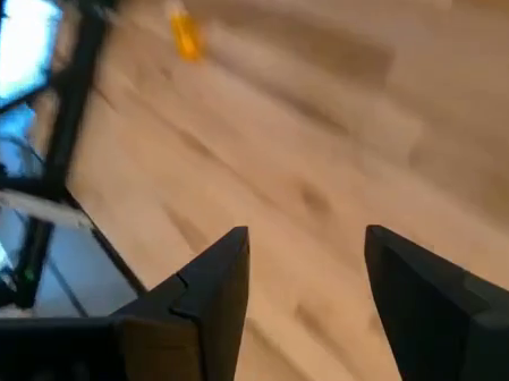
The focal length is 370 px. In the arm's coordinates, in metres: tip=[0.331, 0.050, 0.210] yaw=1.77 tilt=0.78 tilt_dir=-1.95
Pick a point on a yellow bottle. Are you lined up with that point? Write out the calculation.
Yellow bottle: pixel (186, 34)
Where the gripper would land if it went straight down: (474, 211)
Offset right in the picture ≈ -0.304 m
Offset up in the picture ≈ 0.205 m
Picture right, in the arm's axes = (cos(yaw), sin(yaw)) = (cos(1.77), sin(1.77)) = (-0.198, 0.980)
Picture up, in the arm's axes = (-sin(yaw), cos(yaw)) = (-0.980, -0.198)
Move = offset right * picture right + offset up * picture up = -0.304 * (-0.198, 0.980) + 0.205 * (-0.980, -0.198) = (-0.141, -0.339) m
Target = tip + move = (0.331, 0.050) + (-0.141, -0.339) = (0.190, -0.289) m
Distance to move = sqrt((-0.141)^2 + (-0.339)^2) = 0.367 m
Lined up (within 0.02 m)? 0.367 >= 0.02, so no
